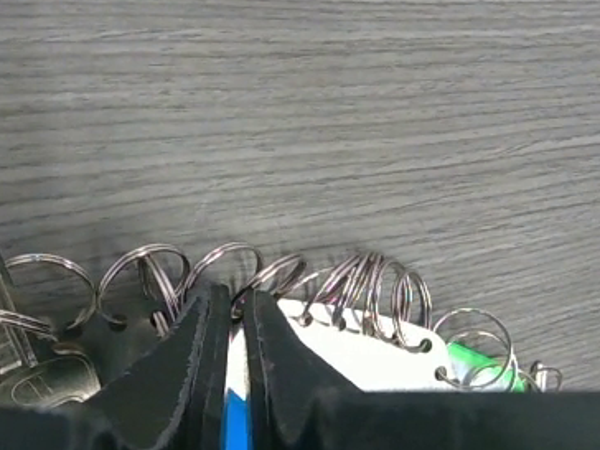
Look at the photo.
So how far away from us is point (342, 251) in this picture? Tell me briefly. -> Around 17.4 centimetres.
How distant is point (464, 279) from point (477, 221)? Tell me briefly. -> Roughly 1.7 centimetres in a straight line.
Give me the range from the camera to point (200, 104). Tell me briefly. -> Estimated at 15.4 centimetres.
